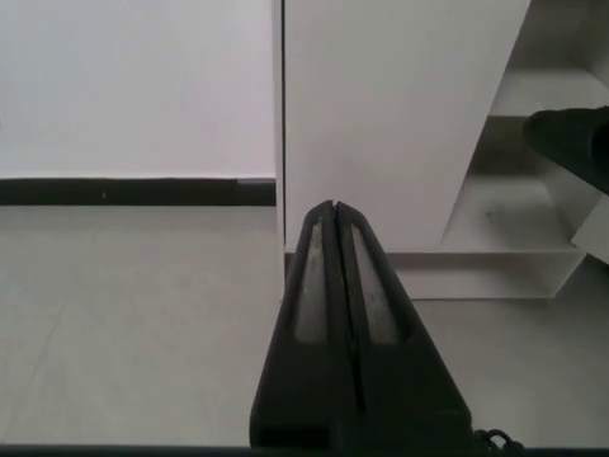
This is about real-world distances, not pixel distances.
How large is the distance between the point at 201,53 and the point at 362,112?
1.217ft

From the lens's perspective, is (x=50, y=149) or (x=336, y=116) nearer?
(x=336, y=116)

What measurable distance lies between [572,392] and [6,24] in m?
1.156

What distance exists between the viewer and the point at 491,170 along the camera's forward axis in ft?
2.761

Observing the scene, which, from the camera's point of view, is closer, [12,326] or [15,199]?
[12,326]

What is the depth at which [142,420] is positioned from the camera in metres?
0.621

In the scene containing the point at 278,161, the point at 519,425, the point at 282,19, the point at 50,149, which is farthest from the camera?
the point at 50,149

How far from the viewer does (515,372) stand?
72.9 cm

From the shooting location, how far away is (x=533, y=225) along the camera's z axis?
758 mm

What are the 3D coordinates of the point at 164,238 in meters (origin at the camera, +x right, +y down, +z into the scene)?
(-0.298, 0.020, 0.867)

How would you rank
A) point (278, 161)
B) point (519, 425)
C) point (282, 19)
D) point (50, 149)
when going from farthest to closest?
point (50, 149)
point (519, 425)
point (278, 161)
point (282, 19)

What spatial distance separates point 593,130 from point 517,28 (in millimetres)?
145

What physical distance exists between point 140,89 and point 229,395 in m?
0.572

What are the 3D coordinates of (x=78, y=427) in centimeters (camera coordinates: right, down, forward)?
(-34.4, 30.1, 60.9)

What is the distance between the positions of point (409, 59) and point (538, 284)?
23.75 inches

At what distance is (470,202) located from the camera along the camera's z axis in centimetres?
78.5

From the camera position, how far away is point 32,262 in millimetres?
815

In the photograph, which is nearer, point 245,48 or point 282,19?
point 282,19

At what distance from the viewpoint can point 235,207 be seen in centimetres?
92.7

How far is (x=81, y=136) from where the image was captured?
0.823 metres

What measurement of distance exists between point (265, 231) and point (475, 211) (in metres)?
0.421

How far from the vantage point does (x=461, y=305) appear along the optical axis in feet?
2.691

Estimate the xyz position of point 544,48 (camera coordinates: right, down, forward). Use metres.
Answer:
(0.429, -0.321, 0.734)
